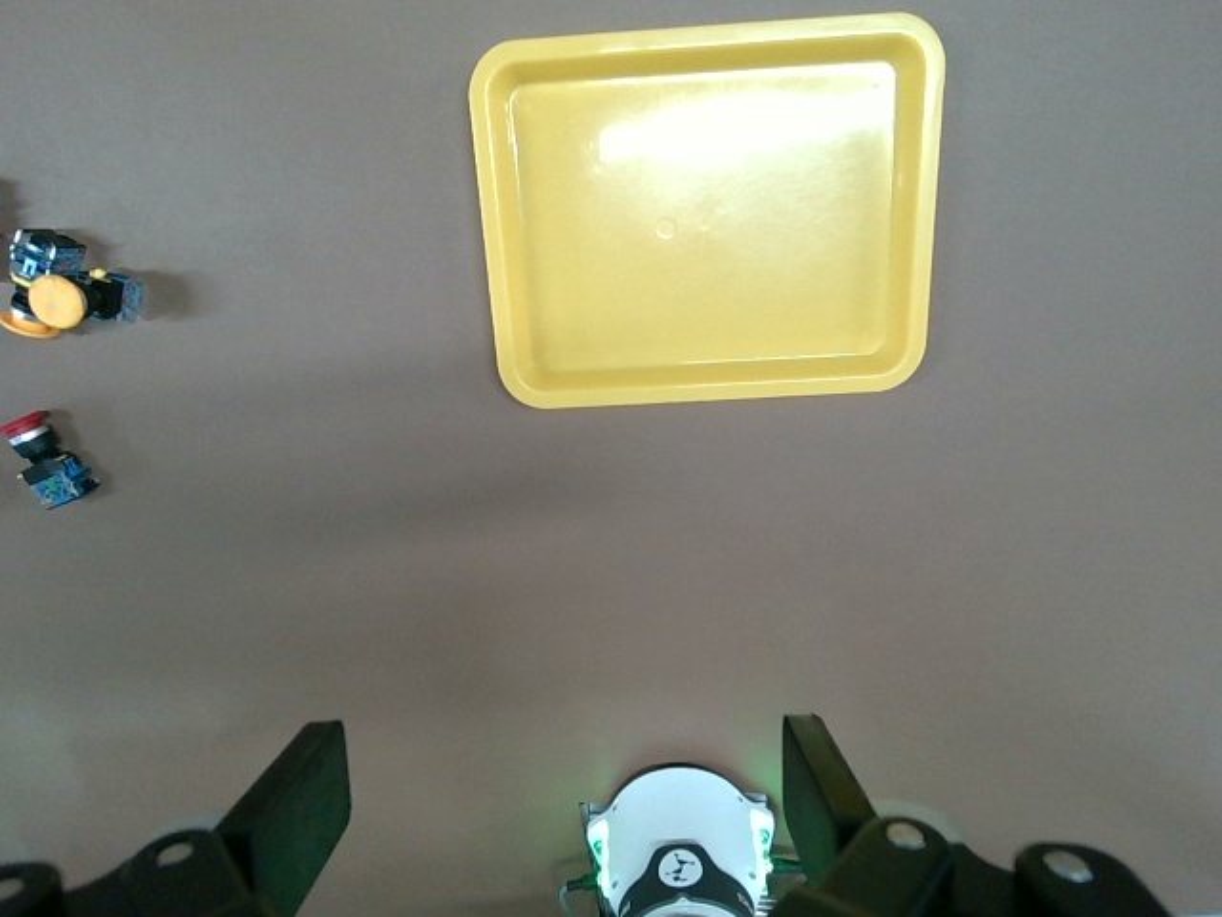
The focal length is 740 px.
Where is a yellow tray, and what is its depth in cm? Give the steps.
Pixel: (707, 199)
Endpoints: (484, 228), (934, 198)
Span in pixels = sqrt((934 - 484)^2 + (228 - 198)^2) = 451 px
True span: about 33.2 cm
Distance from the camera = focal length * true span / span in pixels = 740 * 33.2 / 451 = 54.5 cm
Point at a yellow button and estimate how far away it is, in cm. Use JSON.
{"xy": [58, 300], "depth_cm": 52.8}
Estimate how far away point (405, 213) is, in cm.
57.2
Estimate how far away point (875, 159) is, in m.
0.55
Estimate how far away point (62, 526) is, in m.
0.66
